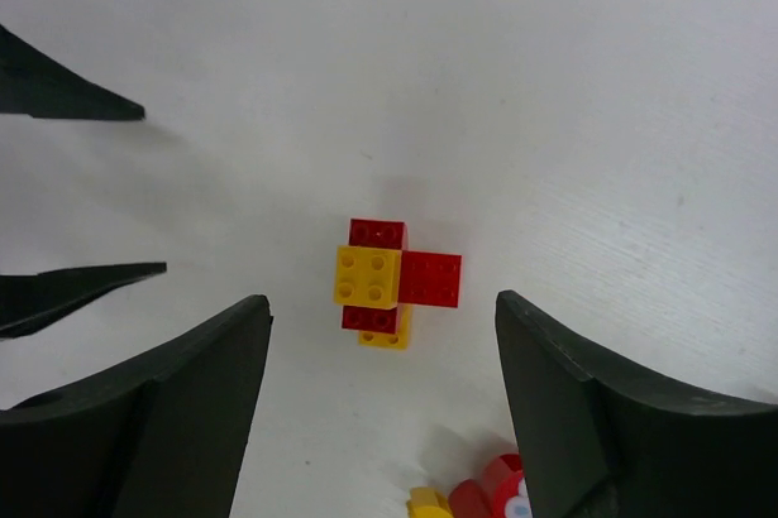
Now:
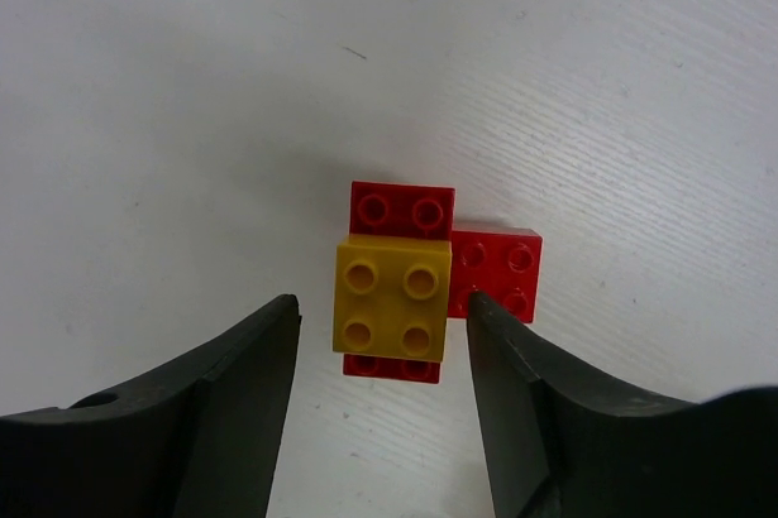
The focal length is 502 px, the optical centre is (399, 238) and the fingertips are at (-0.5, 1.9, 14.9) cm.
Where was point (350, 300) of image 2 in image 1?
[343, 273]
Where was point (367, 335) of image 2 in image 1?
[350, 291]
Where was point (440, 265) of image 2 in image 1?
[389, 256]
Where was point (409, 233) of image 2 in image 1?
[378, 243]
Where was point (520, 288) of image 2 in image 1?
[448, 284]
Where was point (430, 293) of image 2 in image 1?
[381, 270]
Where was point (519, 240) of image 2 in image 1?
[446, 257]
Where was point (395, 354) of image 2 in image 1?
[364, 303]
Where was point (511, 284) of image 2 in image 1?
[443, 282]
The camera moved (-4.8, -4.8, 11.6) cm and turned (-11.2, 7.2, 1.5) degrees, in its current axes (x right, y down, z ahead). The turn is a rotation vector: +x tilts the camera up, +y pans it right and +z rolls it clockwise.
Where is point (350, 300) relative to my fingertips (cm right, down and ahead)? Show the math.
Same point in image 1: (343, 273)
Lens distortion: small
Without the rotation = (343, 273) rotated by (11.2, -7.2, -1.5) degrees = (277, 176)
Disparity in y = 176 - 300 = -124 px
Pixels from centre = 176 - 238 = -62 px
Depth = (focal length * move down - pixels from centre * move ahead) / disparity = (502 * (-4.8) - (-62) * 11.6) / (-124) = (-2409.6 - (-719.2)) / (-124) = -1690.4 / (-124) = 13.6 cm
Right of the camera = (x - centre x) * depth / focal length = (350 - 399) * 13.6 / 502 = -1.3 cm
Down from the camera = (y - centre y) * depth / focal length = (300 - 238) * 13.6 / 502 = 1.7 cm
Offset = (right, down, depth) - fingertips = (-1.3, 1.7, 13.6) - (-0.5, 1.9, 14.9) = (-0.8, -0.2, -1.3) cm
Is that point where the fingertips would close? maybe
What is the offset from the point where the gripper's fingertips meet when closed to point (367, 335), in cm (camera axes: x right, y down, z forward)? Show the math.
Same point in image 1: (350, 291)
Lens distortion: small
Without the rotation = (350, 291) rotated by (11.2, -7.2, -1.5) degrees = (285, 195)
Disparity in y = 195 - 335 = -140 px
Pixels from centre = 195 - 238 = -43 px
Depth = (focal length * move down - pixels from centre * move ahead) / disparity = (502 * (-4.8) - (-43) * 11.6) / (-140) = (-2409.6 - (-498.8)) / (-140) = -1910.8 / (-140) = 13.6 cm
Right of the camera = (x - centre x) * depth / focal length = (367 - 399) * 13.6 / 502 = -0.9 cm
Down from the camera = (y - centre y) * depth / focal length = (335 - 238) * 13.6 / 502 = 2.6 cm
Offset = (right, down, depth) - fingertips = (-0.9, 2.6, 13.6) - (-0.5, 1.9, 14.9) = (-0.4, 0.7, -1.3) cm
Is that point where the fingertips would close? yes
